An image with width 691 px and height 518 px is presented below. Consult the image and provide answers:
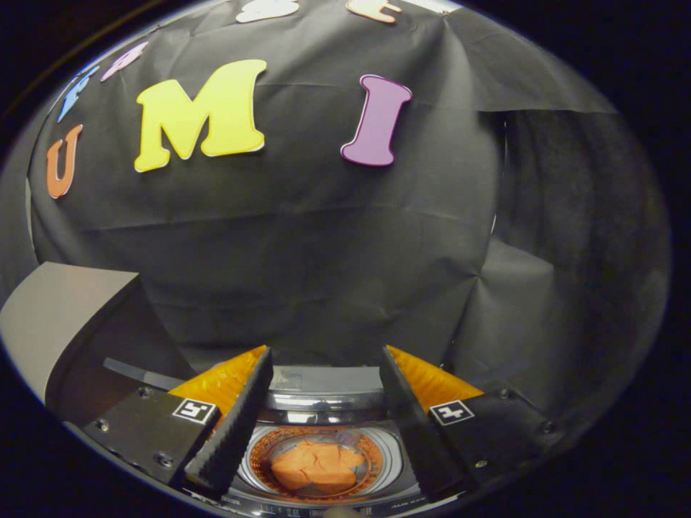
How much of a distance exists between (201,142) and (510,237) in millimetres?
802

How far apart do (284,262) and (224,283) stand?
7.70 inches

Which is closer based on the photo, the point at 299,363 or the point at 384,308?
the point at 384,308

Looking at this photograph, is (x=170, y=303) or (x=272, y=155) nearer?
(x=272, y=155)

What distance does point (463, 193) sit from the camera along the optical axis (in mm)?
500

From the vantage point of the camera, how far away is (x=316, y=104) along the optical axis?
1.347ft

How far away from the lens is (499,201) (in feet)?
1.582

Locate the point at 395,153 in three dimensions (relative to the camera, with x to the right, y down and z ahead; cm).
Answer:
(12.8, -30.0, 51.2)

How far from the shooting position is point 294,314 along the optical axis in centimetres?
70.3

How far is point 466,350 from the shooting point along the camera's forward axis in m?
0.582

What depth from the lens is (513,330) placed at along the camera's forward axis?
0.456 m

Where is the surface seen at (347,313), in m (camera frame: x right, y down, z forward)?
(0.007, 0.200, 0.728)

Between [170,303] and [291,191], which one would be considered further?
[170,303]

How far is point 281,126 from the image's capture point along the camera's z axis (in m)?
0.428

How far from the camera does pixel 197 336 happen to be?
2.184 feet

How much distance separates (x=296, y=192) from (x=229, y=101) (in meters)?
0.326

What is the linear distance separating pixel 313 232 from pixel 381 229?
17.8cm

